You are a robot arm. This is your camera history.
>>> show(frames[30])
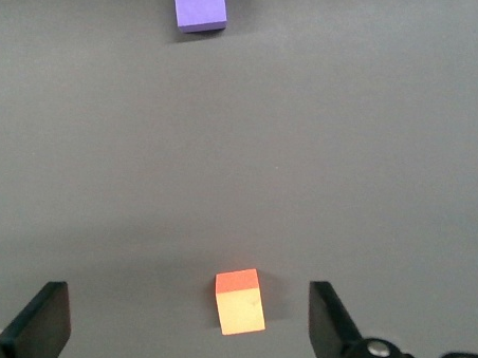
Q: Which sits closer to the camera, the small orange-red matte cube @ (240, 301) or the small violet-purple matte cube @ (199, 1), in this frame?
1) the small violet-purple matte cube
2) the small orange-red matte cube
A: 1) the small violet-purple matte cube
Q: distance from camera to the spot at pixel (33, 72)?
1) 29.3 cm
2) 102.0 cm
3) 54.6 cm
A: 3) 54.6 cm
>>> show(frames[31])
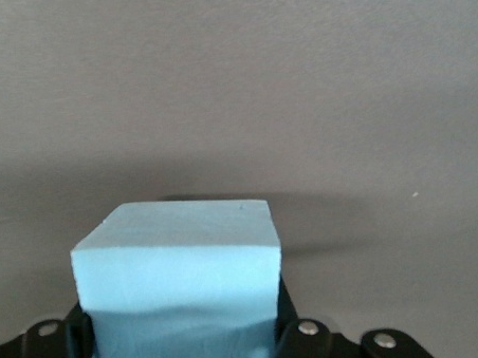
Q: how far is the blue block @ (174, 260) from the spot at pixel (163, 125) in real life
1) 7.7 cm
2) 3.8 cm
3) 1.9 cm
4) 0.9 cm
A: 1) 7.7 cm
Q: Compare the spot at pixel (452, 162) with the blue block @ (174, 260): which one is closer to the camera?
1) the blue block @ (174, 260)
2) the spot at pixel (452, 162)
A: 1) the blue block @ (174, 260)
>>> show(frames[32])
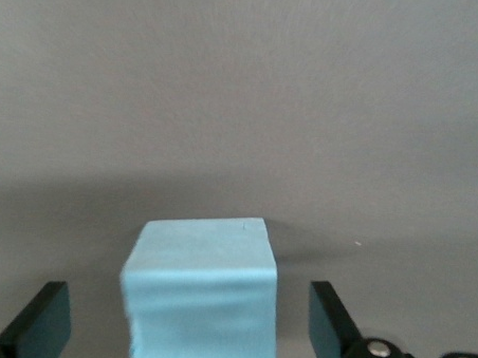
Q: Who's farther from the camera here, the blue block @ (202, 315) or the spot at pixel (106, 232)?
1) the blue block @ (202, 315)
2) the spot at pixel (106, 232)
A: 2) the spot at pixel (106, 232)
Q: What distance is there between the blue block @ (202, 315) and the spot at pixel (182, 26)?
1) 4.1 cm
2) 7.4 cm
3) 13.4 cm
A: 3) 13.4 cm
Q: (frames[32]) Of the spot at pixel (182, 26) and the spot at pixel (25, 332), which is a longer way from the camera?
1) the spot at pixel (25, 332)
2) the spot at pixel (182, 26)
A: 2) the spot at pixel (182, 26)
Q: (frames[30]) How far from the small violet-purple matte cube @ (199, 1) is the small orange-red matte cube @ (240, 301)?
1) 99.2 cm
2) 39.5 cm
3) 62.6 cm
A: 2) 39.5 cm
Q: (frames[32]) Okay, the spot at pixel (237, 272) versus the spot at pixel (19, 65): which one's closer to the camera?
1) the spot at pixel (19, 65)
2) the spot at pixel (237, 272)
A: 2) the spot at pixel (237, 272)
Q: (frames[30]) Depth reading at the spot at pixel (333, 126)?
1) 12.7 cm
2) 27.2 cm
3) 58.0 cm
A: 3) 58.0 cm
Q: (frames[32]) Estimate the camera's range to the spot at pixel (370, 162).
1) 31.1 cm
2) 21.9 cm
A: 2) 21.9 cm
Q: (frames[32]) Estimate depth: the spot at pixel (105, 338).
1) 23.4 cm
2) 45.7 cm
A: 1) 23.4 cm
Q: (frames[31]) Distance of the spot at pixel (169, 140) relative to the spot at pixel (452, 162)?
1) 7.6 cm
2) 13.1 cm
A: 2) 13.1 cm
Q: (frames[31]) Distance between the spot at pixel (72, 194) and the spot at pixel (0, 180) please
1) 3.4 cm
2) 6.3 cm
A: 1) 3.4 cm
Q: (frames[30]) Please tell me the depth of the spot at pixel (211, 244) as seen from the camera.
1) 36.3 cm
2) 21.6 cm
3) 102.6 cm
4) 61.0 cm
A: 4) 61.0 cm
